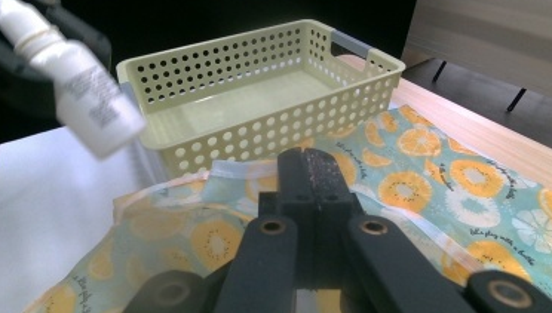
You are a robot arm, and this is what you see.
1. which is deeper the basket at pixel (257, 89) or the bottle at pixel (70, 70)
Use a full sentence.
Ranking the basket at pixel (257, 89) and the bottle at pixel (70, 70) by depth, the farther comes out as the basket.
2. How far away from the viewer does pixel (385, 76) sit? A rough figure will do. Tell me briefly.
Pixel (385, 76) is at a depth of 35 cm.
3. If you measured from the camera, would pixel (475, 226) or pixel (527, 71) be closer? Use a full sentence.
Of pixel (475, 226) and pixel (527, 71), the camera is closer to pixel (475, 226).
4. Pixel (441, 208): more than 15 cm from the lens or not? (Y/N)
Y
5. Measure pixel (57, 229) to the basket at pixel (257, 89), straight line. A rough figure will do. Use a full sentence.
Measured point to point, pixel (57, 229) and the basket at pixel (257, 89) are 31 cm apart.
